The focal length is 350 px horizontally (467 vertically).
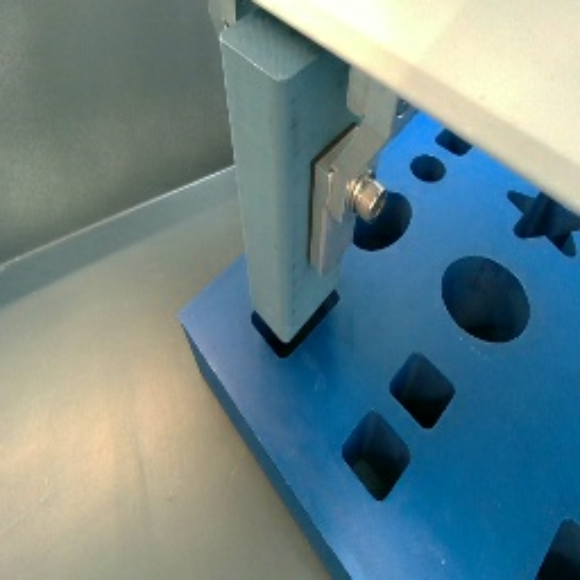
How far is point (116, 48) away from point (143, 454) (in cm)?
22.4

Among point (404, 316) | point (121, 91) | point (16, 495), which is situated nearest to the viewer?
point (404, 316)

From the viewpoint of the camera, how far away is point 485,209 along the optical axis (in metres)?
0.213

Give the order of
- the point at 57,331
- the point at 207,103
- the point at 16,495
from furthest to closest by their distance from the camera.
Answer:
the point at 207,103
the point at 57,331
the point at 16,495

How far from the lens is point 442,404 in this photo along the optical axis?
0.564 ft

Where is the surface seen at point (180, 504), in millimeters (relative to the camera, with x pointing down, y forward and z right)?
(89, 194, -57)

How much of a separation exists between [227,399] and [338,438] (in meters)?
0.060

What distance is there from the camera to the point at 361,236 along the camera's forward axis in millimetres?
239

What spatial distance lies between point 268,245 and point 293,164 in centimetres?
3.1

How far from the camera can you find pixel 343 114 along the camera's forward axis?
4.50 inches

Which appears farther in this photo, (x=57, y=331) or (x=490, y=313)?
(x=57, y=331)

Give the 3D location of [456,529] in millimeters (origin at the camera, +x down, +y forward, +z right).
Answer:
(69, 134, 66)

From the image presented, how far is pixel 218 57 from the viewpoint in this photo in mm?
295

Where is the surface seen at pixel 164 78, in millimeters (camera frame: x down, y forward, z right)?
(-130, 286, -97)

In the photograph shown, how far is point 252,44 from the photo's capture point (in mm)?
98

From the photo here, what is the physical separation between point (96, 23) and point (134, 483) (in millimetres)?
243

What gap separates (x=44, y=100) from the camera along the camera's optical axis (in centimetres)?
26.3

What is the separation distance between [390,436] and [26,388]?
0.235m

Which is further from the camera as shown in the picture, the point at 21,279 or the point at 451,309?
the point at 21,279

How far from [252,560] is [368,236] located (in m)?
0.163

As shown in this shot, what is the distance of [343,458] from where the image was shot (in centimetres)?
15.0

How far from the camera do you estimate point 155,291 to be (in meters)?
0.268

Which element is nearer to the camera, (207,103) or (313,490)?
(313,490)
